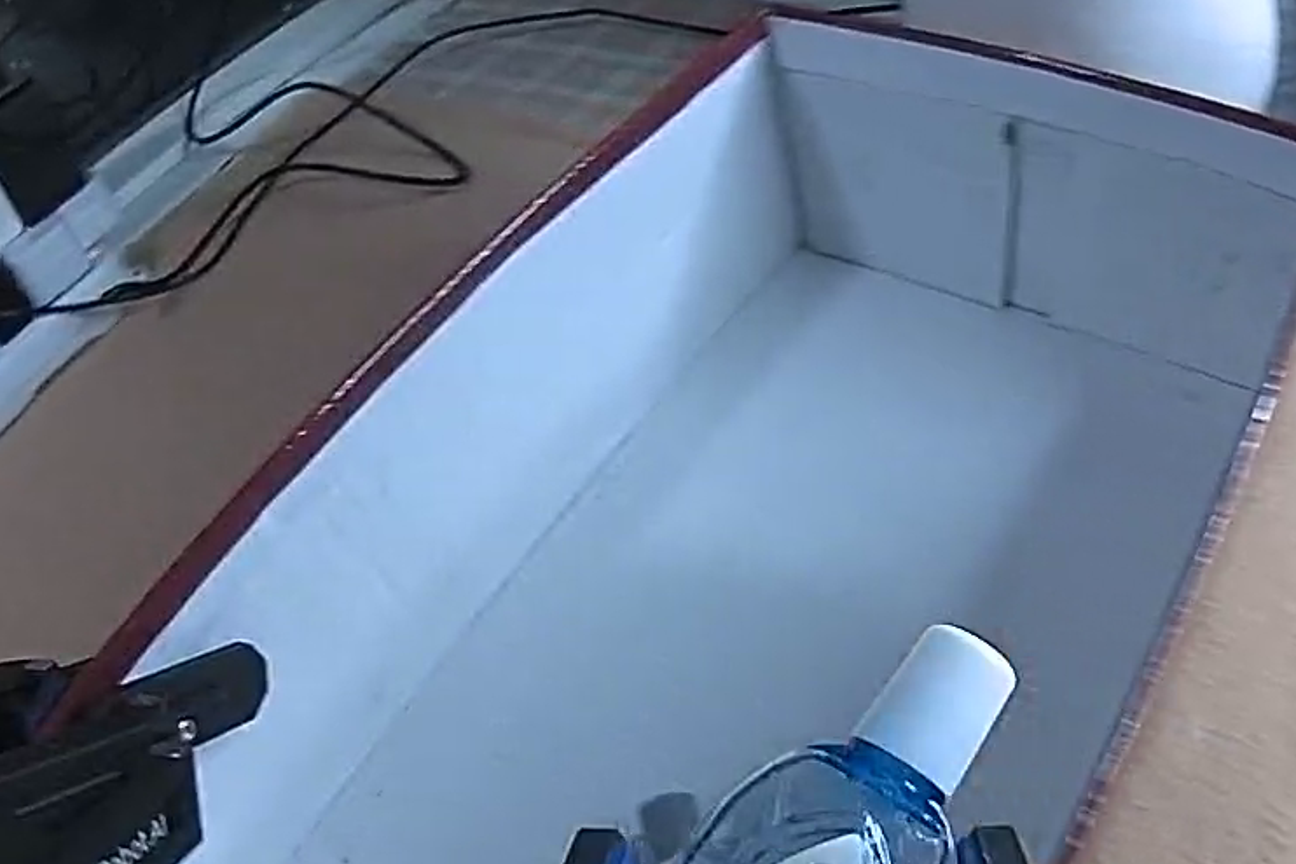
Question: The white cap near (945, 695) is the target. Does the box near (888, 332) need to go farther from the camera or closer to it to reach it? Answer with one word.
Answer: Closer.

Question: On the screen, to get to the white cap near (945, 695), which vertical direction does the box near (888, 332) need to take?
Answer: Down.

Question: Based on the image, is the white cap near (945, 695) more than 3 cm across? True or false?
Answer: False.

